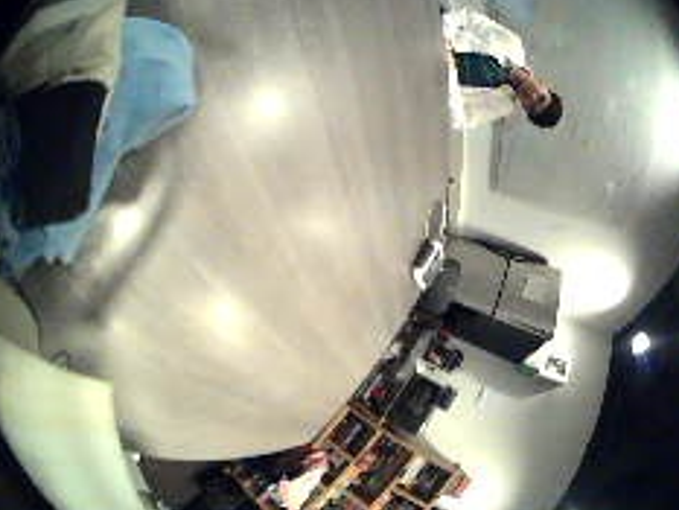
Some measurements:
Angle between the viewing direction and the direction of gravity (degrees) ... 53°
